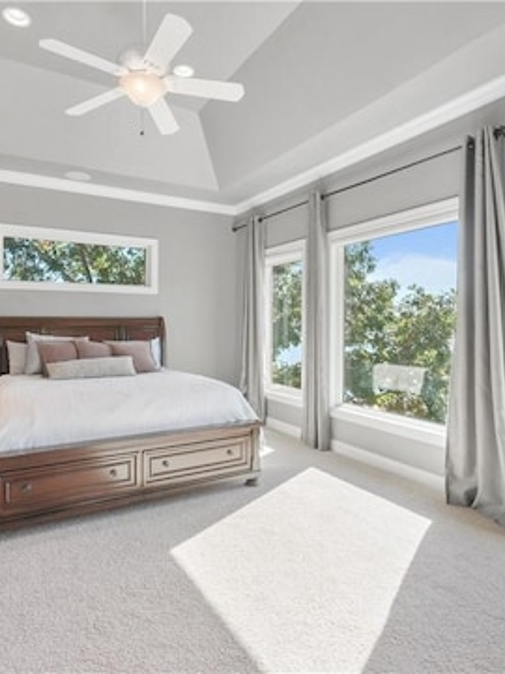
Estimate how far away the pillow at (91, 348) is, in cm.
455.9
